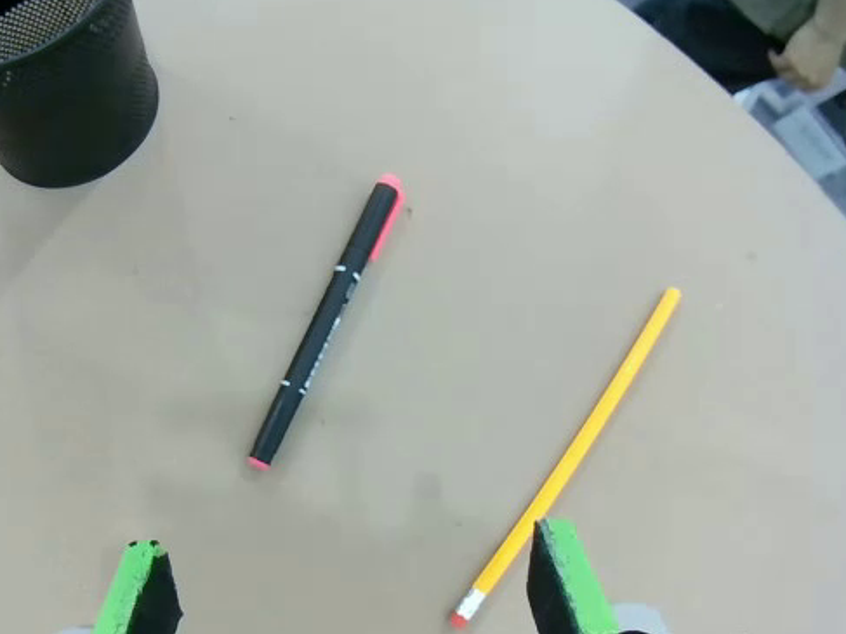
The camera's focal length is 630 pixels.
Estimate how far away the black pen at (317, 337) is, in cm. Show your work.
True size ≈ 13.2 cm
Endpoints: (253, 466), (397, 179)
Apparent size = √((397 − 253)² + (466 − 179)²) = 321 px
Distance = focal length × true size ÷ apparent size = 630 × 13.2 ÷ 321 = 25.9 cm
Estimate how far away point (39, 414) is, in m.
0.23
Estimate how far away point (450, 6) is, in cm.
27.5
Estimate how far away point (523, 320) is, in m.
0.26
